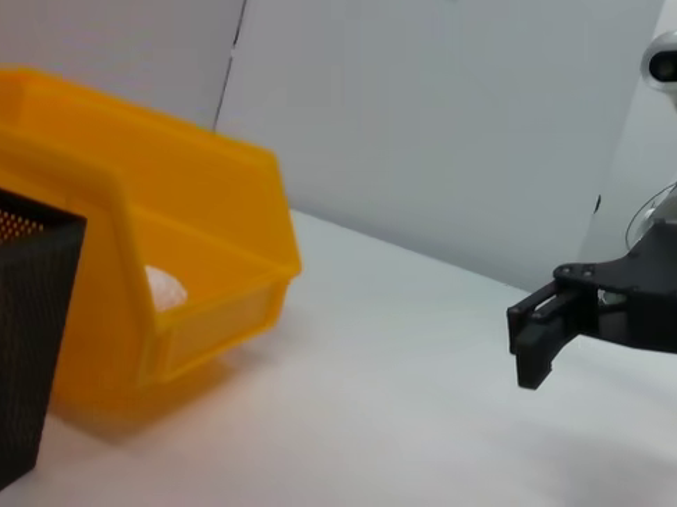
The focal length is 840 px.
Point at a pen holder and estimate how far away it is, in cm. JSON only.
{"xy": [15, 325], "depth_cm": 30.1}
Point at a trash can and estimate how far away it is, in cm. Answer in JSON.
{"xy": [181, 245], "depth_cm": 49.9}
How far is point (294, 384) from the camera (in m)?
0.483
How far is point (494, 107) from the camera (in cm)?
83.1
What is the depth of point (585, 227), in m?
0.832
